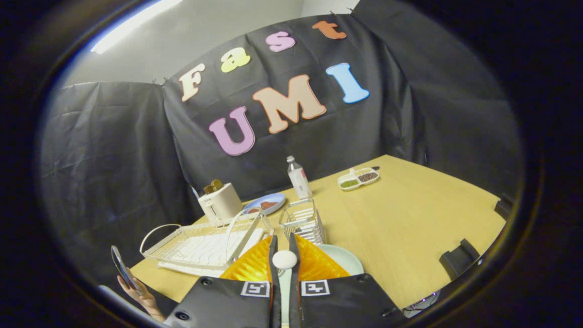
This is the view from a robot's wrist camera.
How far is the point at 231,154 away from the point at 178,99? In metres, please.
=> 0.738 m
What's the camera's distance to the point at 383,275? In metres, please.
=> 0.171 m
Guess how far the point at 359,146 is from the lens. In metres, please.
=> 0.828 m
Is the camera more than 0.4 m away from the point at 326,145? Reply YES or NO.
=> YES
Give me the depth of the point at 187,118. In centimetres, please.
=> 100.9 cm
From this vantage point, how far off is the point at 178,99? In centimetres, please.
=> 98.3 cm
